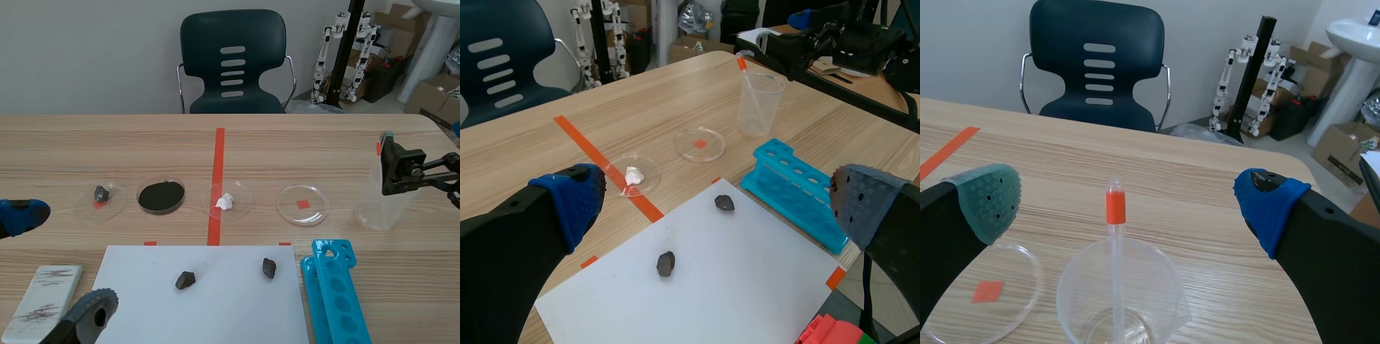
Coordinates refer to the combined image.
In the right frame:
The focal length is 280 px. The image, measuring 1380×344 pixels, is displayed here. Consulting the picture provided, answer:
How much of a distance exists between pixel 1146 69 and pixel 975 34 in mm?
641

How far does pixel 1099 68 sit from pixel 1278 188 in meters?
1.044

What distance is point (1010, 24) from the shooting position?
1041 millimetres

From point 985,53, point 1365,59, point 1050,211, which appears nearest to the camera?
point 1050,211

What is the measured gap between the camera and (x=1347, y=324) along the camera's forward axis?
2.74 inches

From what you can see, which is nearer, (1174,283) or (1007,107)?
(1174,283)

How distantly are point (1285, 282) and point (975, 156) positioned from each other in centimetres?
41.7

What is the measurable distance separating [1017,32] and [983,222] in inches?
47.70

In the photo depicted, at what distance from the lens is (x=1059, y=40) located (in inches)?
36.70

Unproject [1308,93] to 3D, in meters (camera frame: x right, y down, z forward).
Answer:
(1.126, -0.560, 2.035)

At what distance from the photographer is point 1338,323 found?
7.2cm

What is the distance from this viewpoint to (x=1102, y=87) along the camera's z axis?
111.6 centimetres

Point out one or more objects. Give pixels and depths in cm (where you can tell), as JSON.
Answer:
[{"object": "orange-capped pipette", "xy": [1114, 244], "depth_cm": 19.0}, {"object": "clear beaker", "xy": [1122, 301]}]

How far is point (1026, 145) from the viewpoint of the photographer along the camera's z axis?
415 millimetres

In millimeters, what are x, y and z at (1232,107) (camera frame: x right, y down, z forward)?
(512, -414, 1846)

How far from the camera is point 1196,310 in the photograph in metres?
0.261

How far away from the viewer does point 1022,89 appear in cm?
93.0

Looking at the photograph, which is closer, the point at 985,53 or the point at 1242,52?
the point at 985,53
